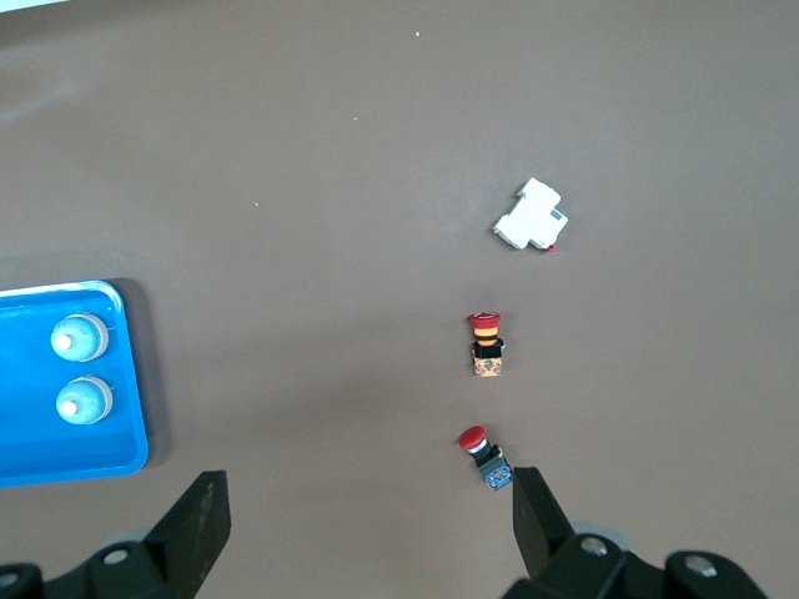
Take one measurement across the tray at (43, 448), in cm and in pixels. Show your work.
Physical size ≈ 26.4 cm
Opposite edges: (56, 285), (75, 480)
Size in pixels = √((75 - 56)² + (480 - 285)²) = 196 px
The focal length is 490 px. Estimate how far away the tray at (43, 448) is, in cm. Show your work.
Distance = focal length · physical size / size in pixels = 490 · 26.4 / 196 = 66.0 cm
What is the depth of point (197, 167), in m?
0.624
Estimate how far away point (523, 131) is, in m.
0.601
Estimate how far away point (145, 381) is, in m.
0.658
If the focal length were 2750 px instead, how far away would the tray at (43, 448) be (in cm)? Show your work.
Distance = focal length · physical size / size in pixels = 2750 · 26.4 / 196 = 370.4 cm
